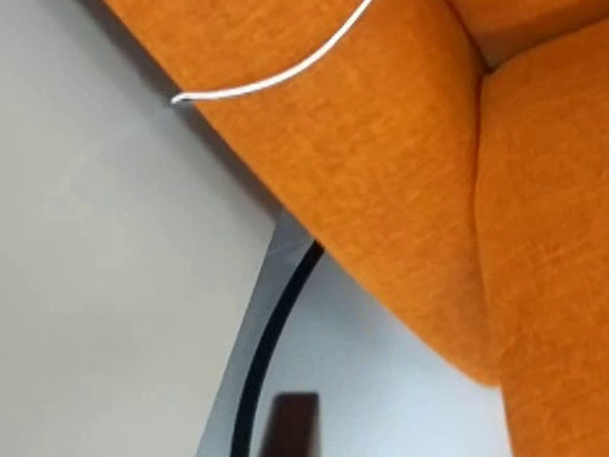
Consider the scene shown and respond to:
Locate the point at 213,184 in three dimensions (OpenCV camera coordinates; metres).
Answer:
(-0.084, -0.040, 0.946)

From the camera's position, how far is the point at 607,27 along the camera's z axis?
0.81 m

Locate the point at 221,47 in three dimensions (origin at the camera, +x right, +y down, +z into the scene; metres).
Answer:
(-0.064, -0.145, 0.812)

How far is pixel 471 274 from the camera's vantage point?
2.976 ft

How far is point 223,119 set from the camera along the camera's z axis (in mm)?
860

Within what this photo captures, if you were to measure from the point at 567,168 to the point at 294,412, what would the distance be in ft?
2.12

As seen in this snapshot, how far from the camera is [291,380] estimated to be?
1300 millimetres

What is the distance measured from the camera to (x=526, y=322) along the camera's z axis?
0.72 metres

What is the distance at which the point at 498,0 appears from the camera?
848mm

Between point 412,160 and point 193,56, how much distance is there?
200 mm

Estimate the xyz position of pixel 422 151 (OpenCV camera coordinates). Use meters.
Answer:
(0.103, -0.066, 0.840)

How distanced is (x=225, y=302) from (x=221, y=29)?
247 mm

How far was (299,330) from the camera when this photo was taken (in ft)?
4.33

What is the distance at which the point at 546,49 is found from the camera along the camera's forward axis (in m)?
0.85

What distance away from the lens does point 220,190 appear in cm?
95.2
